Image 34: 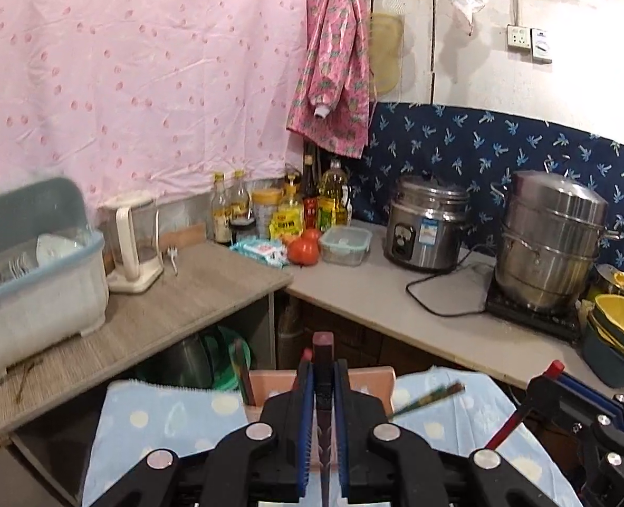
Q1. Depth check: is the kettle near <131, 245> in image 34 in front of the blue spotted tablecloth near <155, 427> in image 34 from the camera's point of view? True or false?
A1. False

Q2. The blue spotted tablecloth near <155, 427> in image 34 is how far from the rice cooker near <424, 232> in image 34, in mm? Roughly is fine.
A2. ~818 millimetres

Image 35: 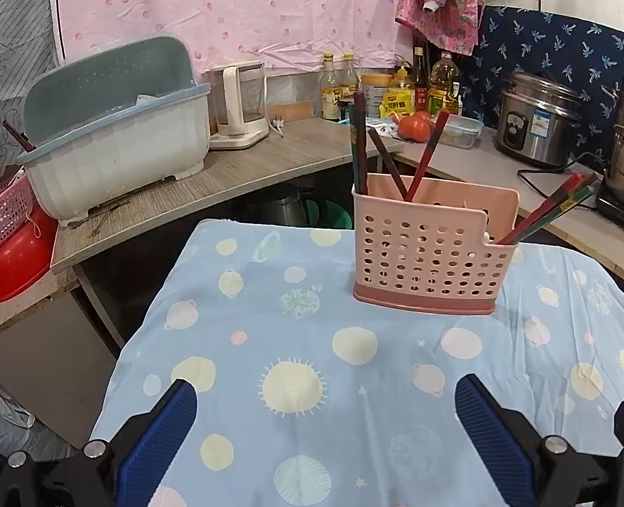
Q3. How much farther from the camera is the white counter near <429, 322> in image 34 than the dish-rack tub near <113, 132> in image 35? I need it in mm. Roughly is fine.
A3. 232 millimetres

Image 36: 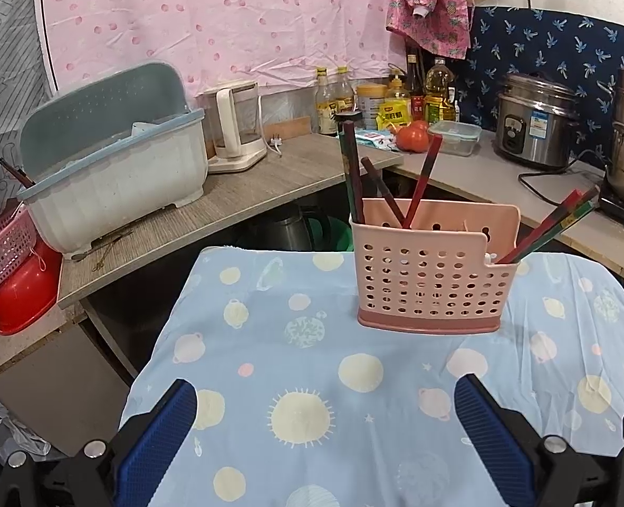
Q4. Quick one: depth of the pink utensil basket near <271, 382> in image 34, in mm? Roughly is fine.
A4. ~391 millimetres

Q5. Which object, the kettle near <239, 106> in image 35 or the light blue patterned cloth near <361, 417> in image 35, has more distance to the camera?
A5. The kettle

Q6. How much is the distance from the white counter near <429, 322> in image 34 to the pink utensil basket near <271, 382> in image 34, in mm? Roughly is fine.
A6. ~455 millimetres

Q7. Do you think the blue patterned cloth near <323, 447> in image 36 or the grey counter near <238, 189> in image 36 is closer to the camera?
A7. The blue patterned cloth

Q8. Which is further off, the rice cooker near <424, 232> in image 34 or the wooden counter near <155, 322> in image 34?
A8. The rice cooker

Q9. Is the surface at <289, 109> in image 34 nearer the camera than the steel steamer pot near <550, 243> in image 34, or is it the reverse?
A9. The steel steamer pot near <550, 243> in image 34

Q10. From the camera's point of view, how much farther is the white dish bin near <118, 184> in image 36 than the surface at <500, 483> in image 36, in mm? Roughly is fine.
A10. ~458 millimetres

